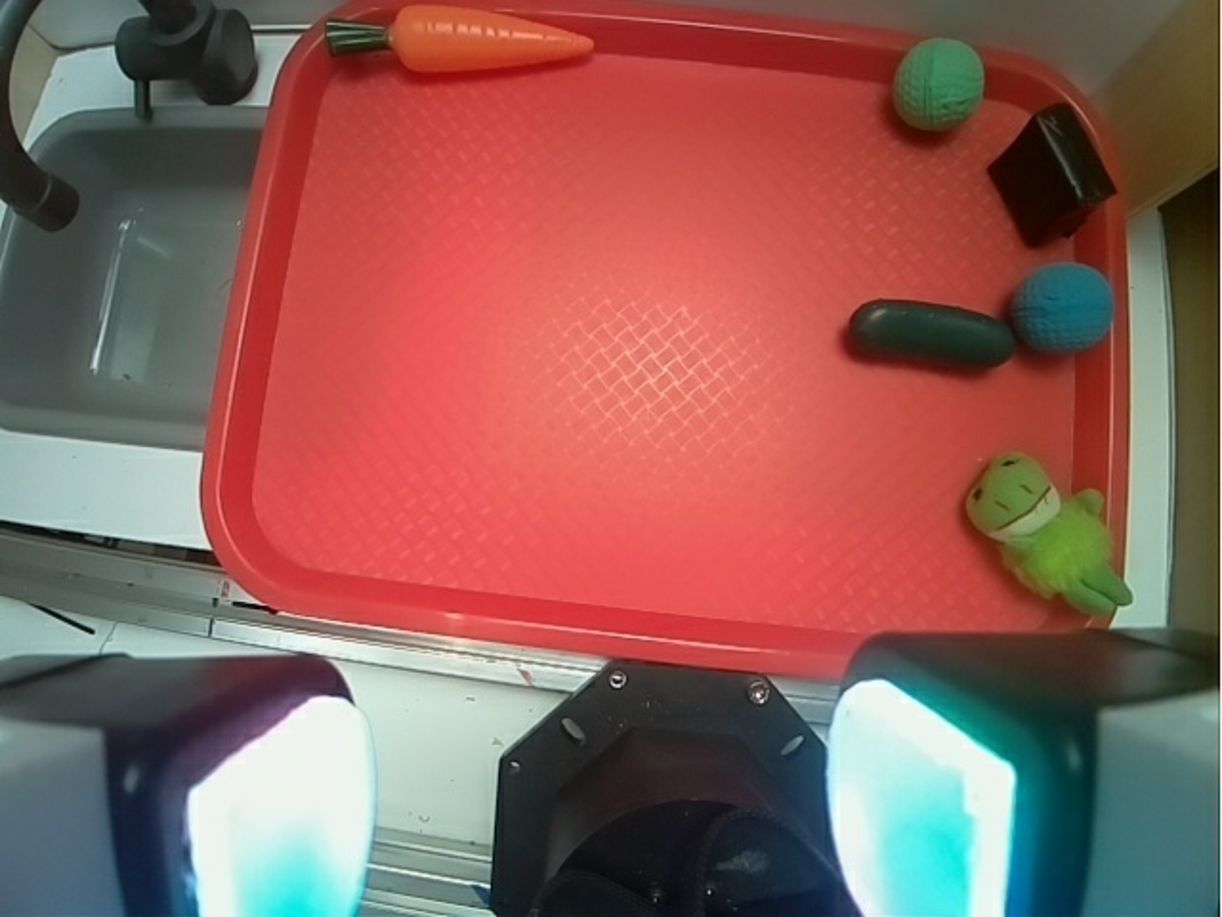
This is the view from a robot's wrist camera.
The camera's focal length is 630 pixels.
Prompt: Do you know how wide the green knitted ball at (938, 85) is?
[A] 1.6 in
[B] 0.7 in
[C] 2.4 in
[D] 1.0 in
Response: A

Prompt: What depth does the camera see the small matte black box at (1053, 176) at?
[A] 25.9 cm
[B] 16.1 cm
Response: A

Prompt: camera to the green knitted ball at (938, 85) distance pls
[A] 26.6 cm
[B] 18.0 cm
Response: A

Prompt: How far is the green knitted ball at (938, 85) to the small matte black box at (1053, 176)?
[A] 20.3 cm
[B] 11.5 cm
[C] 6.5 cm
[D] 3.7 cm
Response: C

